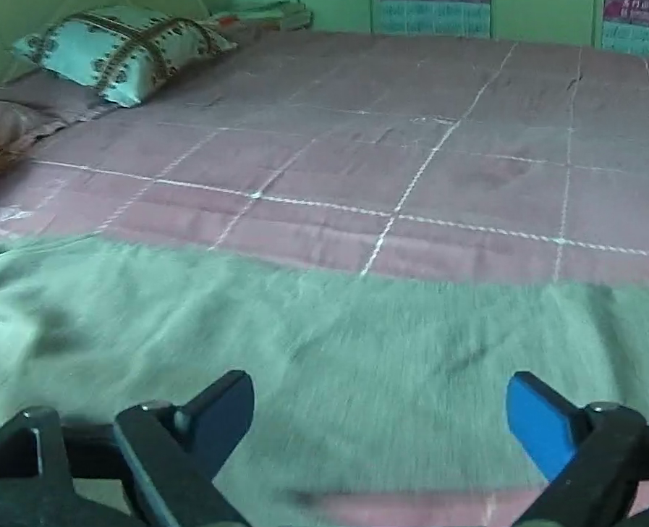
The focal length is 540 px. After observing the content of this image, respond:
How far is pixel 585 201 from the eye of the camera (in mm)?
510

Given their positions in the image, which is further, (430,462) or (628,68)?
(628,68)

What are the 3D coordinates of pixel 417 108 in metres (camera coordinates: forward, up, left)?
(0.761, 0.225, -0.133)

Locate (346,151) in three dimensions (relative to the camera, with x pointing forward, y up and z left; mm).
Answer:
(654, 136, -25)

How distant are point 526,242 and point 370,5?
159.3 cm

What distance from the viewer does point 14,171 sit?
29.50 inches

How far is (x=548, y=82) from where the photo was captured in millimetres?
854

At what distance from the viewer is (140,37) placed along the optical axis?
0.980 metres

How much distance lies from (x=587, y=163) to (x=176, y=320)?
48.5cm

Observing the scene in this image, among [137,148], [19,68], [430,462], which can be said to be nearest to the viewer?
[430,462]

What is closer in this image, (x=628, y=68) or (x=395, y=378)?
(x=395, y=378)

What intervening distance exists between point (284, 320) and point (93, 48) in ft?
2.708

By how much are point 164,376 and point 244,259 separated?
0.158 metres

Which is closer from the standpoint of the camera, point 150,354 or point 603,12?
point 150,354

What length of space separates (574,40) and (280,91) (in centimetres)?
119.5

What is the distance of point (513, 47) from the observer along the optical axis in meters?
1.077

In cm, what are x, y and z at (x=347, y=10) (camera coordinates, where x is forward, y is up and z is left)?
(181.7, 91.1, -6.6)

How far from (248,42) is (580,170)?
0.984 m

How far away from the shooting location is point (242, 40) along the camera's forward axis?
1.297 metres

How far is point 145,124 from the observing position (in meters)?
0.824

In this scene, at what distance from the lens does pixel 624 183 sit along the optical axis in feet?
1.758

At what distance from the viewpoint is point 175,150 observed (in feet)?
2.358

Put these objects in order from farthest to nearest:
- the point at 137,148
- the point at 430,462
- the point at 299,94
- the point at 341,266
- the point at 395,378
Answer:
the point at 299,94 > the point at 137,148 > the point at 341,266 > the point at 395,378 > the point at 430,462
